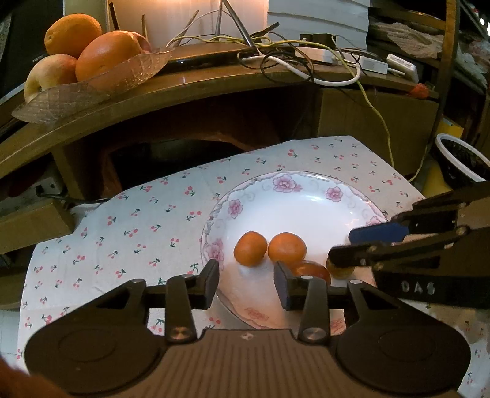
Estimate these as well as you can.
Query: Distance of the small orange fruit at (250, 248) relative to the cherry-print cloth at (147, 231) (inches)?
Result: Around 5.1in.
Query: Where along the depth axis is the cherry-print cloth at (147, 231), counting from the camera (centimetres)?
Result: Around 24.3cm.
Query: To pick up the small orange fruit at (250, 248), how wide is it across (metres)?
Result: Around 0.025m.
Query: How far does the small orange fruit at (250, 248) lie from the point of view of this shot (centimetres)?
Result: Around 18.9cm.
